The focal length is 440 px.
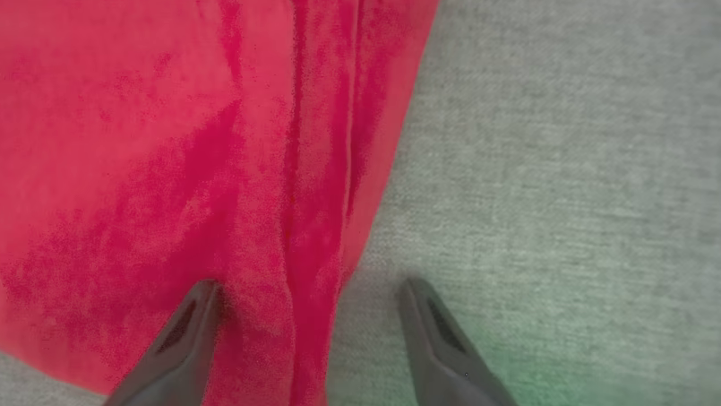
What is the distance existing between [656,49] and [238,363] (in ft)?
0.385

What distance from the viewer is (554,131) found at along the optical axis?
0.104 meters

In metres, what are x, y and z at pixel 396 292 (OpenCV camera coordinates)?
(0.008, 0.020, 0.098)

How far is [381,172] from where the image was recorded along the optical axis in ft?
0.332

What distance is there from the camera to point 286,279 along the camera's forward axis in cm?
9.6

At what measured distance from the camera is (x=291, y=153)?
100 millimetres

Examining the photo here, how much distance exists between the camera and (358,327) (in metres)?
0.097

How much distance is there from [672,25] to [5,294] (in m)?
0.168

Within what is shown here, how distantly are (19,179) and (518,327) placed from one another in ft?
0.404

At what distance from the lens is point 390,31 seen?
0.106 metres

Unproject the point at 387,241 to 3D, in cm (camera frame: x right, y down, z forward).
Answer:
(0.6, 0.9, 10.0)

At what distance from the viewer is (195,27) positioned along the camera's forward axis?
0.106 m

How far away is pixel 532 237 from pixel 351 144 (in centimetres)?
4.4

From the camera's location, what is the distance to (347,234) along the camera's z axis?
99mm

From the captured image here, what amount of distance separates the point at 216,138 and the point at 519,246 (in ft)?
0.237

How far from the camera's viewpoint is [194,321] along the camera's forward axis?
84 mm

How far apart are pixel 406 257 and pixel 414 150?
2.4 centimetres

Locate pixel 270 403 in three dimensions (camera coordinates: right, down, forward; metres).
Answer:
(-0.020, 0.044, 0.094)
